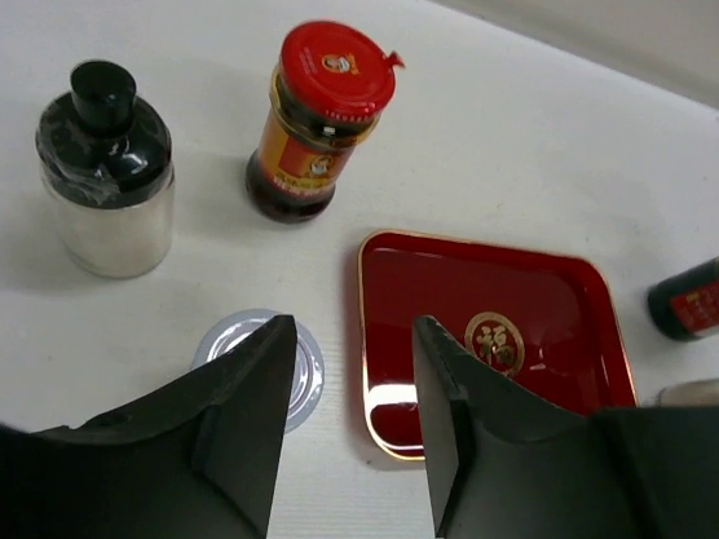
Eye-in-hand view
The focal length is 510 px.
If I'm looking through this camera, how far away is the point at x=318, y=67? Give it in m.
Approx. 0.267 m.
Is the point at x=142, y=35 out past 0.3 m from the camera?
Yes.
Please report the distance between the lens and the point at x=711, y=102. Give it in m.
Approx. 0.723 m.
